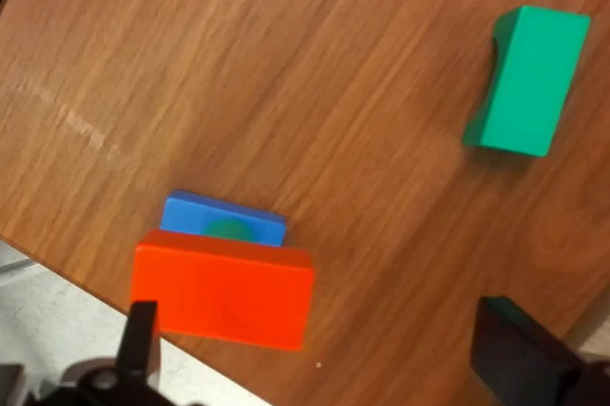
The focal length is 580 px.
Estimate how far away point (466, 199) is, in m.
0.286
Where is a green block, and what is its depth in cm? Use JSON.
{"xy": [534, 82], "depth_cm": 24.8}
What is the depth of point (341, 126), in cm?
28.6
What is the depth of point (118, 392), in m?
0.109
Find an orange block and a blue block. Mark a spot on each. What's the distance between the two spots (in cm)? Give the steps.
Orange block: pixel (223, 292), depth ≈ 21.8 cm
Blue block: pixel (188, 216), depth ≈ 27.4 cm
Gap in the image plane ≈ 3.6 cm
Depth gap = 27.4 − 21.8 = 5.6 cm
Distance = √(gap in the image plane² + depth gap²) = √(3.6² + 5.6²) = 6.7 cm
